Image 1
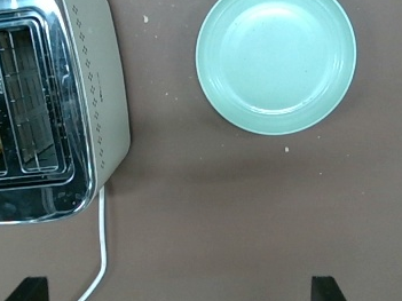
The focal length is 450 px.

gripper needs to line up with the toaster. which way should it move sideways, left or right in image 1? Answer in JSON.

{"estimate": "left"}

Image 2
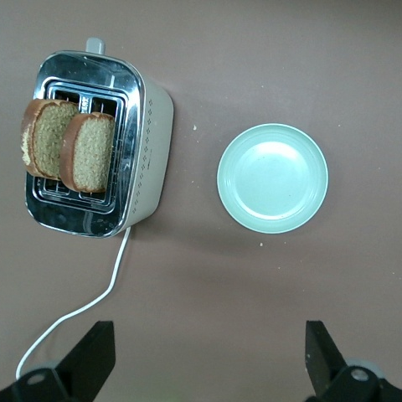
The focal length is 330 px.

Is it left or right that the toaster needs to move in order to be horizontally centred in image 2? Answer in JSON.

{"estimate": "right"}

